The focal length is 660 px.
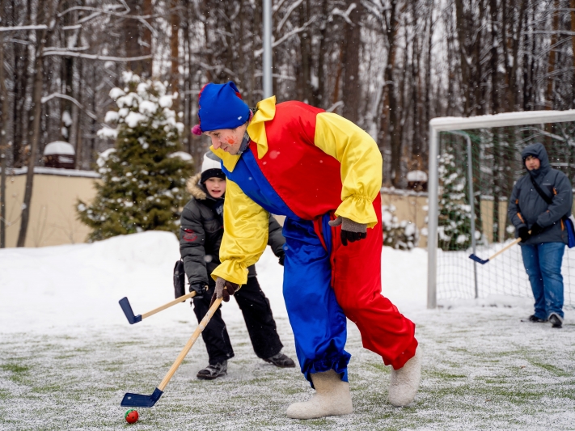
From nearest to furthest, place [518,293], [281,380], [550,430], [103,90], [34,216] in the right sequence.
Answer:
[550,430], [281,380], [518,293], [34,216], [103,90]

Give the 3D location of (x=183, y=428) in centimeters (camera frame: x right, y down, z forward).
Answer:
(-43, 88, 272)

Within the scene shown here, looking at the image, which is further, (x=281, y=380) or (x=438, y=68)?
(x=438, y=68)

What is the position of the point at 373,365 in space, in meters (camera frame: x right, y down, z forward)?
(0.54, 0.94, 4.15)

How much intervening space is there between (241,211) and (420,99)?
70.2 feet

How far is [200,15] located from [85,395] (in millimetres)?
16447

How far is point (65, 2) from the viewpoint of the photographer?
14.6 metres

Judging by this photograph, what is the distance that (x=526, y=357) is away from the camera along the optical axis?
4268 mm

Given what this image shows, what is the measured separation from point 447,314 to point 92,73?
21.0 metres

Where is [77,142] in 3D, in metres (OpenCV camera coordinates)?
(-7.34, -2.54, 22.90)

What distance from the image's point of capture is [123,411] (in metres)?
3.02

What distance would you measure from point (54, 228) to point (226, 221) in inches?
486

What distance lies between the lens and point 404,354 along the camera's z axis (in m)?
3.00

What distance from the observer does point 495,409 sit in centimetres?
291

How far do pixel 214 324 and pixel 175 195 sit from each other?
264 inches

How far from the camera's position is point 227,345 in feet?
13.6

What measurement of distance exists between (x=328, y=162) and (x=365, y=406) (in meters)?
1.16

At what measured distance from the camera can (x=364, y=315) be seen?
9.57 feet

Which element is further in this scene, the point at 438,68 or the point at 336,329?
the point at 438,68

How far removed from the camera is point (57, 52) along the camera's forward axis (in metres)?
13.9

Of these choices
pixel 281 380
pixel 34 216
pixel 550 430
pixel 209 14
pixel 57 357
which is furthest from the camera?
pixel 209 14

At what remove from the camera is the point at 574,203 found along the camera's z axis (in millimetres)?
8129

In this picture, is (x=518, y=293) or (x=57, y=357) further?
(x=518, y=293)
